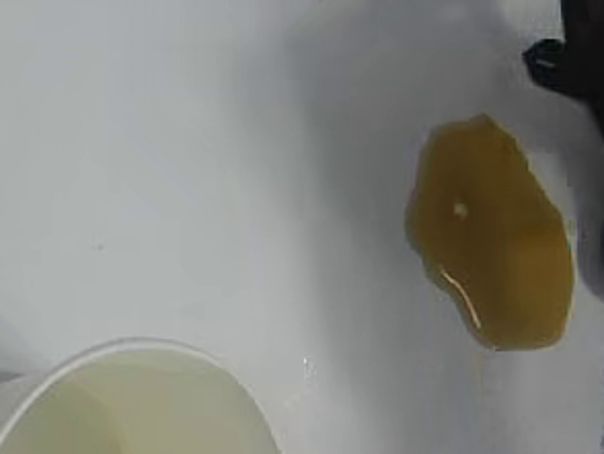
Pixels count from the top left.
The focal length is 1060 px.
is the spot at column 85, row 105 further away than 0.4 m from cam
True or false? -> False
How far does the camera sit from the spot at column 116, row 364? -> 0.246 m
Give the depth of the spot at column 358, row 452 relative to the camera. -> 0.328 m
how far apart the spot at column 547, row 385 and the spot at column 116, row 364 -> 0.177 m
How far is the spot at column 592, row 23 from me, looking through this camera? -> 0.368 m
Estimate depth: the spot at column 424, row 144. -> 0.351 m
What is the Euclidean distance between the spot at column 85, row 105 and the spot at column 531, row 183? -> 0.159 m
